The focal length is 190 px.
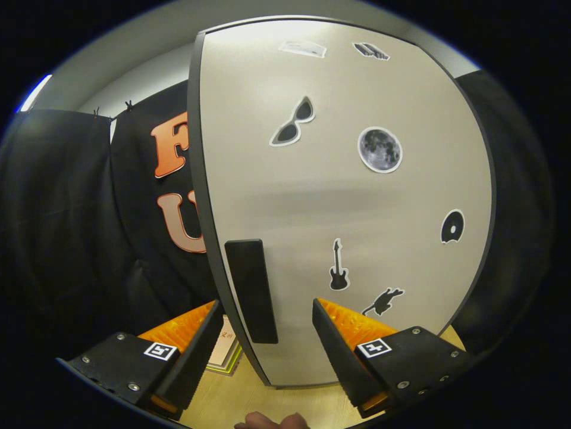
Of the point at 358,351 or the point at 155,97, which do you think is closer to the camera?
the point at 358,351

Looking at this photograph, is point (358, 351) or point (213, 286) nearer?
point (358, 351)

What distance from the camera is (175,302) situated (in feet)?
2.279

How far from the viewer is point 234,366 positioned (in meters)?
0.381

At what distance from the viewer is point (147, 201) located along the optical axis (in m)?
0.658

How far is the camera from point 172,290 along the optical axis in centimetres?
69.3

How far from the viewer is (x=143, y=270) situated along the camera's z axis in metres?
0.647

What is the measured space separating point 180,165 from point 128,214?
0.346 meters

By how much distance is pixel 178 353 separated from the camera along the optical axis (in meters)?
0.059

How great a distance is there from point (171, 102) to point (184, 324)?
940 mm

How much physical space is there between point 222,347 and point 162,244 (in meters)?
0.529

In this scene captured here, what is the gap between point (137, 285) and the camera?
611mm

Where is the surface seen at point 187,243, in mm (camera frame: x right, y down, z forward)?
(-377, 128, 675)

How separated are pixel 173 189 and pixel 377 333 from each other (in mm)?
766

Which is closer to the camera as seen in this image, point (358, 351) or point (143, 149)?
point (358, 351)

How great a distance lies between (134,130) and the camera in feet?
2.060

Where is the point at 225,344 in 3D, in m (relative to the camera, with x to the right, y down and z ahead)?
(-0.159, 0.411, 0.406)

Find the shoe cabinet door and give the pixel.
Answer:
(347,196)
